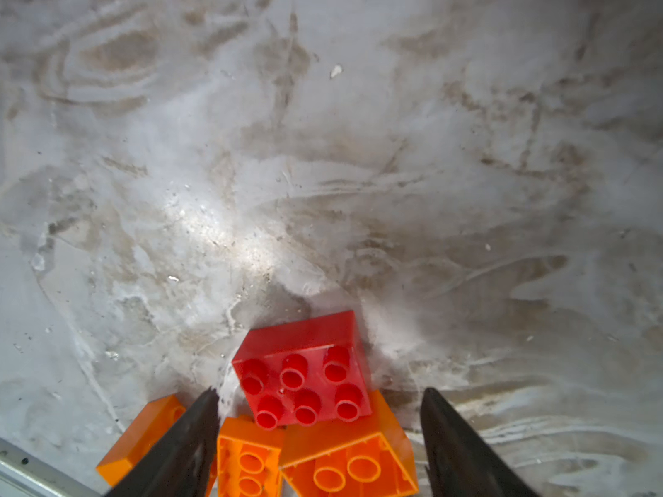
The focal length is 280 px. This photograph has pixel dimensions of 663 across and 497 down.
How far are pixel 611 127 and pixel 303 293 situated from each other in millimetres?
112

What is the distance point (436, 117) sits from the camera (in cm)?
9.0

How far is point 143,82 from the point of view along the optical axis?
0.09m

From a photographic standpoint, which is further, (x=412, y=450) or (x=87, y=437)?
(x=87, y=437)

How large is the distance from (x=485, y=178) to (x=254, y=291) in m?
0.10

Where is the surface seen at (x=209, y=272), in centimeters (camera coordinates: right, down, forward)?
(-5.2, 1.0, 11.5)

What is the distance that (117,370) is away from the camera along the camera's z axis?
0.14 meters

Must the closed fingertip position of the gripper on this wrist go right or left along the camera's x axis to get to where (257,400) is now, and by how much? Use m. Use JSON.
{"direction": "left", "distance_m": 0.024}

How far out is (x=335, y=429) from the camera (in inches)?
4.52

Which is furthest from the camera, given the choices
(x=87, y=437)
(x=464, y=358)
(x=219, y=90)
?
(x=87, y=437)

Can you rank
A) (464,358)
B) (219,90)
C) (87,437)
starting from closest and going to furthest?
(219,90) → (464,358) → (87,437)

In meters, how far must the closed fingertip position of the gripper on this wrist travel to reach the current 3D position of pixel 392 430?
0.04

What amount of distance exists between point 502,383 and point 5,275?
0.23m

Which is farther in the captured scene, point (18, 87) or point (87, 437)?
point (87, 437)

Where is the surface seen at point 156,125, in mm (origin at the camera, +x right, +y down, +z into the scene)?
(-64, -42, 98)

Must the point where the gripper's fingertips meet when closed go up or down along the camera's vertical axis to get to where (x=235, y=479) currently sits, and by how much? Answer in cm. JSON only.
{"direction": "down", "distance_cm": 5.9}

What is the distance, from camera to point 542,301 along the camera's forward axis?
0.11m

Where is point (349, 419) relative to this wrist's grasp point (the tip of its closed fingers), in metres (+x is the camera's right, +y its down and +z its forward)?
(0.011, 0.009, 0.007)

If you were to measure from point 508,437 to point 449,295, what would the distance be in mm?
73

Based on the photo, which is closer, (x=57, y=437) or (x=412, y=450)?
(x=412, y=450)

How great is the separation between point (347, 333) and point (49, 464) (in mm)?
220

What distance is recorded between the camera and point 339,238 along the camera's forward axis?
0.346 ft

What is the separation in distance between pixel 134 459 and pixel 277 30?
16.3 cm

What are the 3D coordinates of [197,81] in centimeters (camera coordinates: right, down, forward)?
(-4.6, -5.3, 9.2)

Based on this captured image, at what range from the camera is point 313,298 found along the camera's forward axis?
4.51 inches

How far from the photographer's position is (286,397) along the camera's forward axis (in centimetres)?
10.8

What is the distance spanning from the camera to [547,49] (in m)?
0.08
